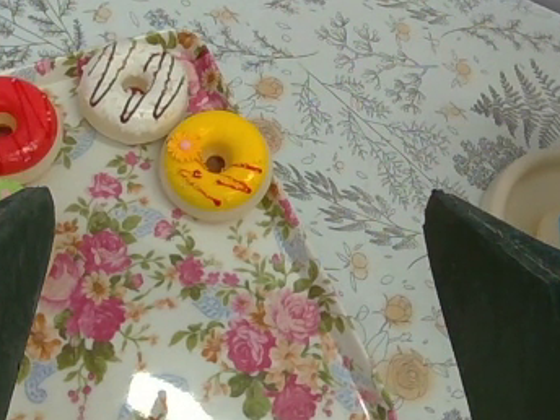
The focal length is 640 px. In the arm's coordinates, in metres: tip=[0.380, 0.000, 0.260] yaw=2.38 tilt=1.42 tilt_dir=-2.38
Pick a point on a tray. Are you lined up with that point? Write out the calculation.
Tray: pixel (196, 371)
Going straight down, the gripper lands at: (130, 378)
Offset right in the image ≈ 0.035 m
Offset up in the image ≈ 0.005 m
Image right, in the arm's axes = (cos(yaw), sin(yaw)) = (cos(2.38), sin(2.38)) = (-0.724, 0.690)
Image up, in the arm's axes = (-sin(yaw), cos(yaw)) = (-0.690, -0.724)
Move = offset right × image right + offset up × image up = 0.035 × (-0.724, 0.690) + 0.005 × (-0.690, -0.724) = (-0.029, 0.021) m
Goal = tip + move = (0.380, 0.000) + (-0.029, 0.021) = (0.351, 0.021) m
Distance to move = √((-0.029)² + 0.021²) = 0.036 m
Lined up (within 0.02 m)? 0.036 ≥ 0.02, so no
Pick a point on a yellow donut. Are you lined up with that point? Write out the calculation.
Yellow donut: pixel (217, 168)
Going straight down, the gripper lands at: (130, 378)
Offset right in the image ≈ 0.040 m
Offset up in the image ≈ 0.121 m
Image right, in the arm's axes = (cos(yaw), sin(yaw)) = (cos(2.38), sin(2.38)) = (-0.724, 0.690)
Image up, in the arm's axes = (-sin(yaw), cos(yaw)) = (-0.690, -0.724)
Move = offset right × image right + offset up × image up = 0.040 × (-0.724, 0.690) + 0.121 × (-0.690, -0.724) = (-0.112, -0.060) m
Goal = tip + move = (0.380, 0.000) + (-0.112, -0.060) = (0.268, -0.060) m
Distance to move = √((-0.112)² + (-0.060)²) = 0.127 m
Lined up (within 0.02 m)? 0.127 ≥ 0.02, so no
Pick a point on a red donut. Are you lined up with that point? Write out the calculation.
Red donut: pixel (0, 124)
Going straight down, the gripper lands at: (130, 378)
Offset right in the image ≈ -0.091 m
Offset up in the image ≈ 0.132 m
Image right, in the arm's axes = (cos(yaw), sin(yaw)) = (cos(2.38), sin(2.38)) = (-0.724, 0.690)
Image up, in the arm's axes = (-sin(yaw), cos(yaw)) = (-0.690, -0.724)
Move = offset right × image right + offset up × image up = -0.091 × (-0.724, 0.690) + 0.132 × (-0.690, -0.724) = (-0.025, -0.158) m
Goal = tip + move = (0.380, 0.000) + (-0.025, -0.158) = (0.355, -0.158) m
Distance to move = √((-0.025)² + (-0.158)²) = 0.160 m
Lined up (within 0.02 m)? 0.160 ≥ 0.02, so no
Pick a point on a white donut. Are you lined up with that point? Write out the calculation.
White donut: pixel (134, 90)
Going straight down, the gripper lands at: (130, 378)
Offset right in the image ≈ -0.017 m
Offset up in the image ≈ 0.168 m
Image right, in the arm's axes = (cos(yaw), sin(yaw)) = (cos(2.38), sin(2.38)) = (-0.724, 0.690)
Image up, in the arm's axes = (-sin(yaw), cos(yaw)) = (-0.690, -0.724)
Move = offset right × image right + offset up × image up = -0.017 × (-0.724, 0.690) + 0.168 × (-0.690, -0.724) = (-0.104, -0.133) m
Goal = tip + move = (0.380, 0.000) + (-0.104, -0.133) = (0.276, -0.133) m
Distance to move = √((-0.104)² + (-0.133)²) = 0.169 m
Lined up (within 0.02 m)? 0.169 ≥ 0.02, so no
